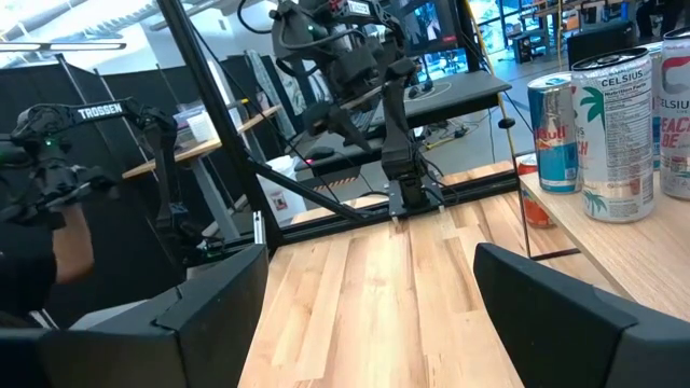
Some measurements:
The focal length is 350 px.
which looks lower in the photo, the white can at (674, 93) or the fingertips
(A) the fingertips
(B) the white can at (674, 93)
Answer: A
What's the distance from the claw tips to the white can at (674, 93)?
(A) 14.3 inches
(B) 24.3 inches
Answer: A
